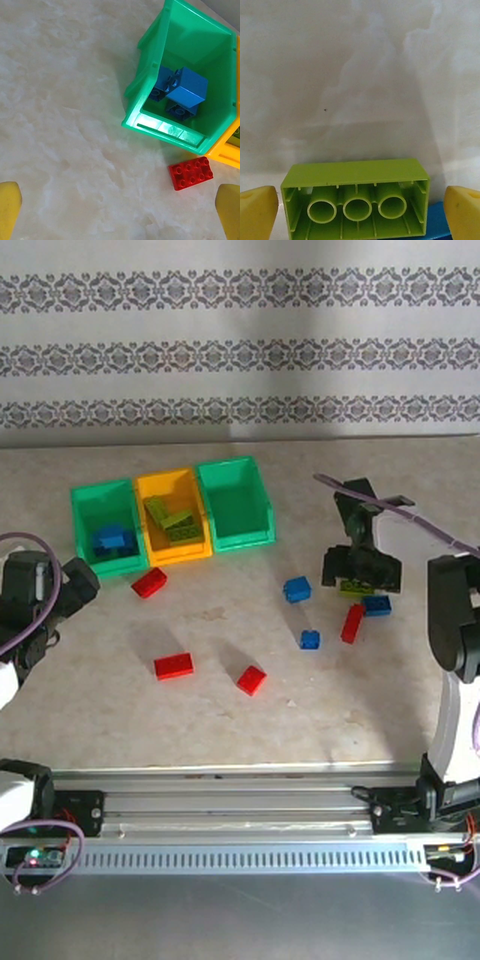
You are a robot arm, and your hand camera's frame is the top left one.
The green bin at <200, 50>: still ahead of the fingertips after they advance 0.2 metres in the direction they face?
yes
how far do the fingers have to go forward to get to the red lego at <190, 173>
Close to 5.2 inches.
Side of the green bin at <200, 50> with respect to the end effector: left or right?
Confirmed: right.
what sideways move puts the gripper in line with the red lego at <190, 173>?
Just about 3.8 inches right.
